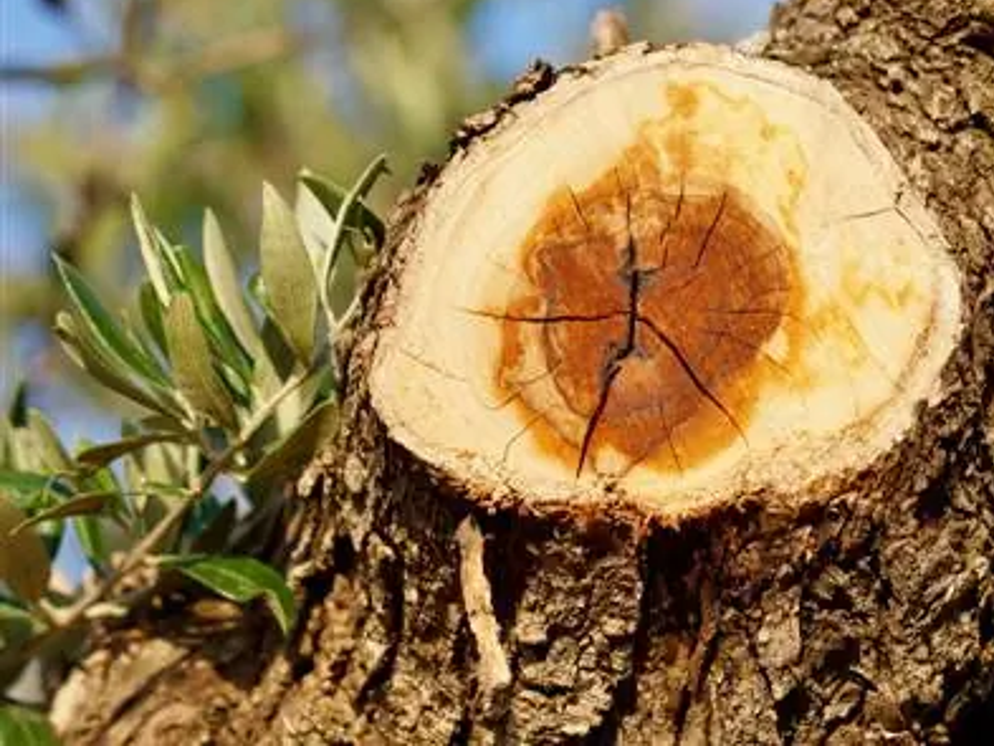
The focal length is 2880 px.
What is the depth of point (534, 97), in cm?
75.2
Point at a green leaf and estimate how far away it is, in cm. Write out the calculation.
Position in the image: (287, 274)
Opposite edges: (269, 185), (307, 362)
Size in pixels = √((307 − 269)² + (362 − 185)²) = 181 px
Physical size ≈ 5.0 cm
Depth = focal length × physical size / size in pixels = 2880 × 5.0 / 181 = 79.6 cm
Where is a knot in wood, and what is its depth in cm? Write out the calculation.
Position in the image: (668, 294)
Opposite edges: (375, 360), (942, 244)
Size in pixels = √((942 − 375)² + (360 − 244)²) = 579 px
Physical size ≈ 14.6 cm
Depth = focal length × physical size / size in pixels = 2880 × 14.6 / 579 = 72.6 cm
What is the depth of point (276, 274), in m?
0.803
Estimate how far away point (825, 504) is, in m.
0.712
